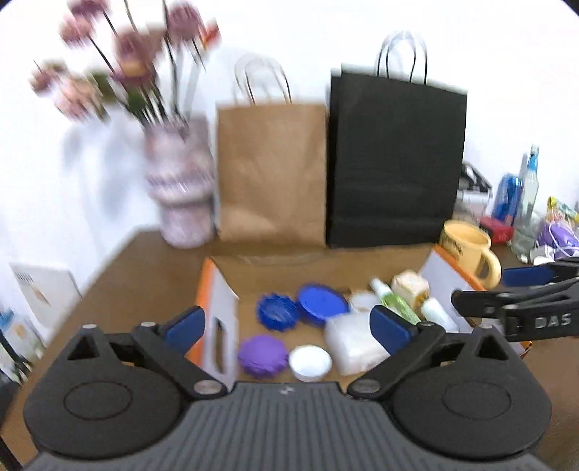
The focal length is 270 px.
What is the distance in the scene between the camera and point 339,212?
1.558 feet

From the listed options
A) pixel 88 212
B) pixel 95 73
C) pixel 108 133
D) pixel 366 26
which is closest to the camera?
pixel 95 73

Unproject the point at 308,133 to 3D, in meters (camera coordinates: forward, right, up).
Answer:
(0.453, 0.036, 0.192)

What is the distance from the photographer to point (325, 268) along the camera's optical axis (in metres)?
0.359

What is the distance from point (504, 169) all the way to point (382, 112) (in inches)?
17.77

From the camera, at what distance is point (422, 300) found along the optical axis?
13.43 inches

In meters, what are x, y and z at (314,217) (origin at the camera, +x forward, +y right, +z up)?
(0.500, 0.048, 0.046)

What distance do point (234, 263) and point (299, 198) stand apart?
20.9 cm

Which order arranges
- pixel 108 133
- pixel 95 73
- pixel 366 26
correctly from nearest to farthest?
1. pixel 95 73
2. pixel 366 26
3. pixel 108 133

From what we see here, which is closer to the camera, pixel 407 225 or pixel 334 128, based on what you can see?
pixel 334 128

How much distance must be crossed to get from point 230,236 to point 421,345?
477 millimetres

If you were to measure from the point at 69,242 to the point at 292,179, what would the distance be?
0.689 metres

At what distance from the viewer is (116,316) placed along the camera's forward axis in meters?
0.319

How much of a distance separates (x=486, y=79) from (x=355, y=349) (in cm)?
67.0

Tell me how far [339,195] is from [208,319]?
312 mm

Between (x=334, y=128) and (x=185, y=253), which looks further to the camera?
(x=185, y=253)

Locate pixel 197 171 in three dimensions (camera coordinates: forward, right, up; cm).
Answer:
(44.4, -15.8, 12.2)

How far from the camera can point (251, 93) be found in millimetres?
469

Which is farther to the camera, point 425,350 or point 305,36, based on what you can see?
point 305,36

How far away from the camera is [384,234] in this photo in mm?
491

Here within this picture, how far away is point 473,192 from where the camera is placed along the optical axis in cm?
45.8

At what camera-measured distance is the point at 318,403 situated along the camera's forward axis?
5.3 centimetres

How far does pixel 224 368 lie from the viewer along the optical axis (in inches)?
9.23
